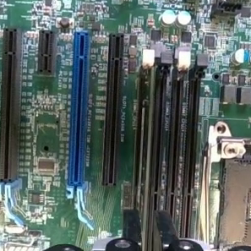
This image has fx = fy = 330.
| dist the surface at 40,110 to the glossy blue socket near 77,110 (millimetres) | 23 |
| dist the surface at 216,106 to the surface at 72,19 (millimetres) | 103 |
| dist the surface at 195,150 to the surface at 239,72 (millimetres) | 55 |
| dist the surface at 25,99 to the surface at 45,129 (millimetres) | 22 |
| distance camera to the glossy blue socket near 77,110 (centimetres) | 19.8 |
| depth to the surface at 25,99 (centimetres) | 20.0 |
